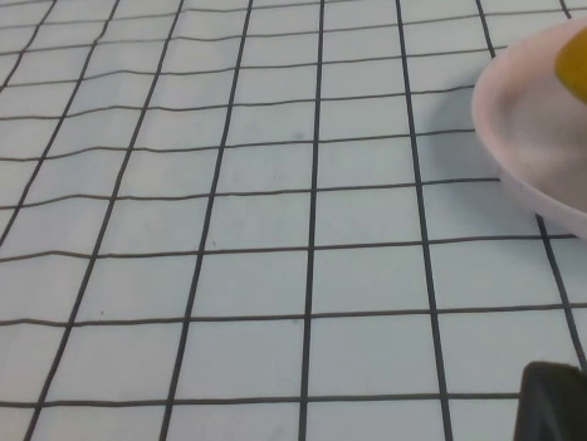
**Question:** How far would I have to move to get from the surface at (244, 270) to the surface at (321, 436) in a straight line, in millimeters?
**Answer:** I'd say 91 mm.

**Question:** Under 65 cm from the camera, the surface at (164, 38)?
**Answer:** Yes

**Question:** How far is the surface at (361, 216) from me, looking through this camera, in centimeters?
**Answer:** About 34.3 cm from the camera.

